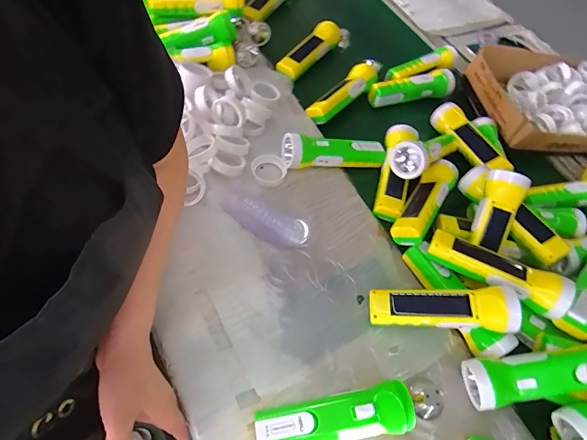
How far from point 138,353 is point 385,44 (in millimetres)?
810

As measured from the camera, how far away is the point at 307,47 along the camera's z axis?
0.645 meters

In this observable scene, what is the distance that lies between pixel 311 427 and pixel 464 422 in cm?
18.5

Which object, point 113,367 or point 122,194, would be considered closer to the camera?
point 122,194

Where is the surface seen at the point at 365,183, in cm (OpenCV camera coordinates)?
(11.6, -5.9, 58.4)

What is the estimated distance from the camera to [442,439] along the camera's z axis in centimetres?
39.8

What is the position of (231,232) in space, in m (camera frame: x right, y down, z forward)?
(-0.083, 0.017, 0.486)

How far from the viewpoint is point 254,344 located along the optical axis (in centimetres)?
42.1

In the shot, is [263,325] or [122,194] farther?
[263,325]

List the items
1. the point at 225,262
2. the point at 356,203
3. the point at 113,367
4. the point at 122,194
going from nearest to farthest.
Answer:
the point at 122,194 < the point at 113,367 < the point at 225,262 < the point at 356,203

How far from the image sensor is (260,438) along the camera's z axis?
35.2cm

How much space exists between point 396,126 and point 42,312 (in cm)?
53.5

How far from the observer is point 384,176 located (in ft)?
1.750

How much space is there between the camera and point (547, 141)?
58.1 cm

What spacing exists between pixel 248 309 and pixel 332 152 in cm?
25.6

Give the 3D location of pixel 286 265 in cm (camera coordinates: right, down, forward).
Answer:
(-0.9, 5.9, 47.3)

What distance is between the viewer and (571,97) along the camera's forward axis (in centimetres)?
64.3

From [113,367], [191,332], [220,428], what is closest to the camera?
[113,367]

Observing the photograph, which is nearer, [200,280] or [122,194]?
[122,194]

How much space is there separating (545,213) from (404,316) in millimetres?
285

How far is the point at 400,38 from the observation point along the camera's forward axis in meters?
0.778

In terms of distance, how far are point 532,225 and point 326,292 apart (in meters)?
0.291

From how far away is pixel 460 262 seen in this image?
45.2cm
